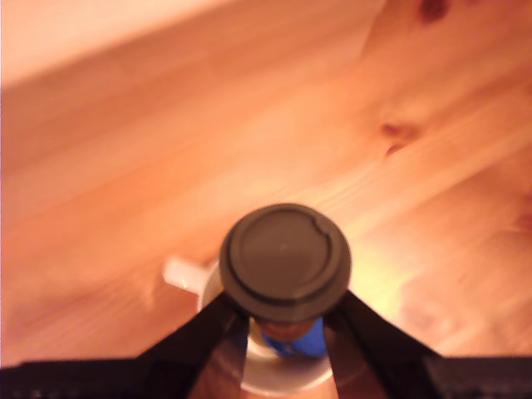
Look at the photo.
Input: Could you tell me the width of the dark round coffee capsule at (285,258) (centimeters)? Round it. Say it as you would aloud.
Output: Three centimetres
Input: Depth reading at the dark round coffee capsule at (285,258) (centimeters)? Round it. Say it as you would aloud.
Output: Nine centimetres
